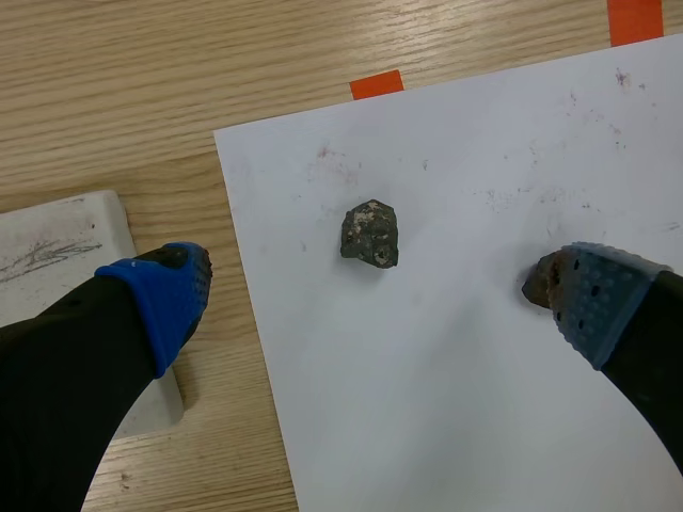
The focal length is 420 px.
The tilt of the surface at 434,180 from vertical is 90°.
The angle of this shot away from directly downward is 7°.
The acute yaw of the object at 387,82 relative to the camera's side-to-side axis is 14°.
